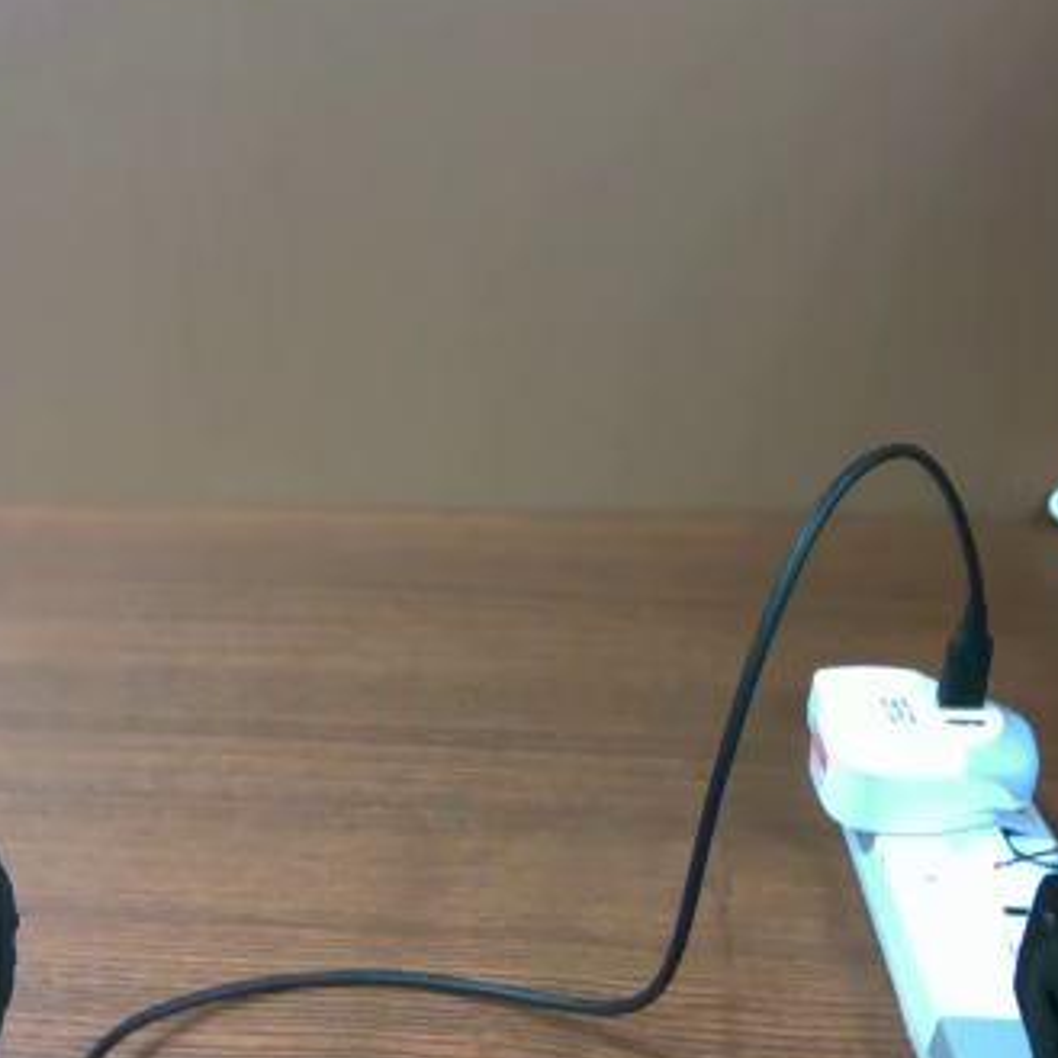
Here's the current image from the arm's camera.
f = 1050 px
Q1. Determine the physical width of the white adapter at (921, 766). In centimeters, please. Number only.
A1. 7.1

